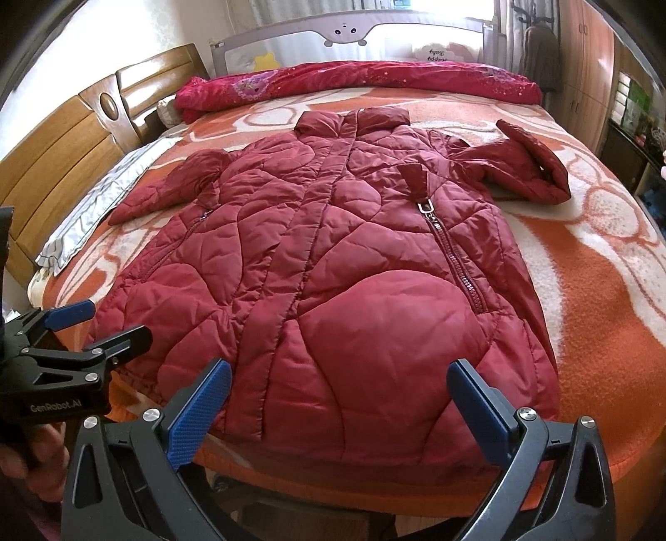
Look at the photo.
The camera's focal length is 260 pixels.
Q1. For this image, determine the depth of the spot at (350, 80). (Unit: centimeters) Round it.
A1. Estimated at 79 cm.

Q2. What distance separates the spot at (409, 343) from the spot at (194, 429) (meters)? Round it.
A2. 0.11 m

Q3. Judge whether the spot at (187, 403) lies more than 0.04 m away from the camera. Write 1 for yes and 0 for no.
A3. 1

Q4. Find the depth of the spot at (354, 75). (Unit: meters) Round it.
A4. I'd say 0.77 m.

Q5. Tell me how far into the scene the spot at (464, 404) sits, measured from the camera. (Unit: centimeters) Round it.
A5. 9 cm from the camera.

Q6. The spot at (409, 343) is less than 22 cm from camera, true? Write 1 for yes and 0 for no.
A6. 1

